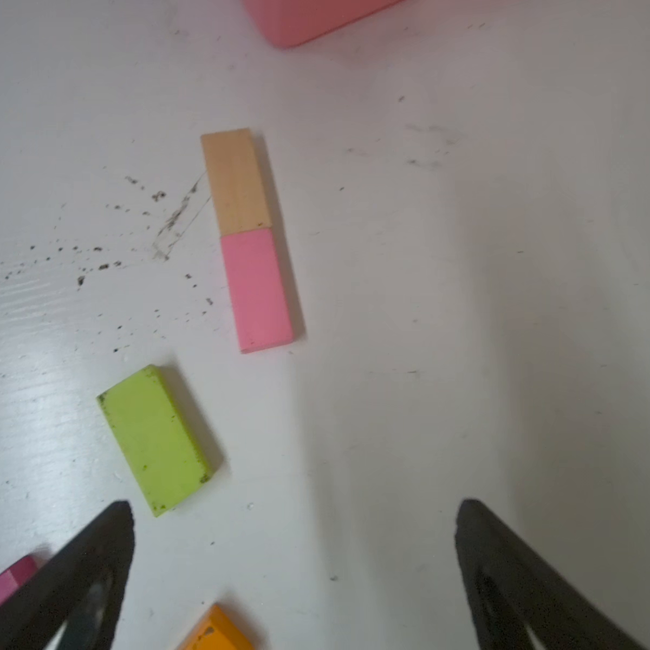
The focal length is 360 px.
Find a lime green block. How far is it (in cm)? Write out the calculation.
Pixel: (155, 439)
Opposite edges: (125, 379), (186, 498)
Span in pixels = sqrt((186 - 125)^2 + (498 - 379)^2) = 134 px
True span: about 6.2 cm
Distance = focal length * true span / span in pixels = 360 * 6.2 / 134 = 16.7 cm
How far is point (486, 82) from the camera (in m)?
0.260
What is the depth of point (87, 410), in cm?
18.7
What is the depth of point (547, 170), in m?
0.251
